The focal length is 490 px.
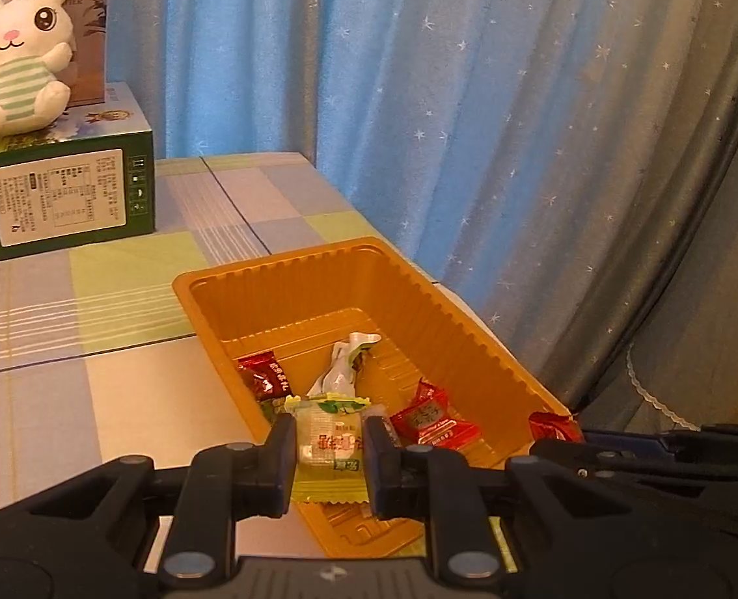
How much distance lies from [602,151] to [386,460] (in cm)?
107.7

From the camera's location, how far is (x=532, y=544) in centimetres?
7.3

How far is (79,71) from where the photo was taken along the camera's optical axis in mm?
476

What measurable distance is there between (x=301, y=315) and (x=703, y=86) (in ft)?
3.711

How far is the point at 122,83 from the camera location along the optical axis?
61.6cm

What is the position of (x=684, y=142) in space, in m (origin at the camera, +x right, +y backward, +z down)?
(0.802, -0.993, -0.393)

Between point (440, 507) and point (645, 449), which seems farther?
point (645, 449)

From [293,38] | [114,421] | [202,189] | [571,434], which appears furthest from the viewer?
[293,38]

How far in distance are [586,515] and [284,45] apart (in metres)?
0.801

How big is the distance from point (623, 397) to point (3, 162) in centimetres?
140.3

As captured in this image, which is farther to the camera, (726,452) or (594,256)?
(594,256)

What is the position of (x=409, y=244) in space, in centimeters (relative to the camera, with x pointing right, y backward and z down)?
(8.4, -101.5, -11.4)

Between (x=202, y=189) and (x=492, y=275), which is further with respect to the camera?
(x=492, y=275)

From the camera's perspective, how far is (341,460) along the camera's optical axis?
0.443ft

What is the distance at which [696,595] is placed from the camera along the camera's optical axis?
0.046 m

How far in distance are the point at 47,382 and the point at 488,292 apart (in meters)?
1.078

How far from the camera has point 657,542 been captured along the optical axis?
5.9 cm

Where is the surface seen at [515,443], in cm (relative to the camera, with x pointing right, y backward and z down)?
(11.9, -37.0, 11.5)

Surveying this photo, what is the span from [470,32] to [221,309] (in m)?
0.673

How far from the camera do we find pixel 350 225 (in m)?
0.635

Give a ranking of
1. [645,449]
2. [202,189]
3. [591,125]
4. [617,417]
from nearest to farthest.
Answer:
[645,449]
[202,189]
[591,125]
[617,417]

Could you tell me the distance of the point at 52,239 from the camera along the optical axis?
455mm

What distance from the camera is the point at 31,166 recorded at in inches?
15.68
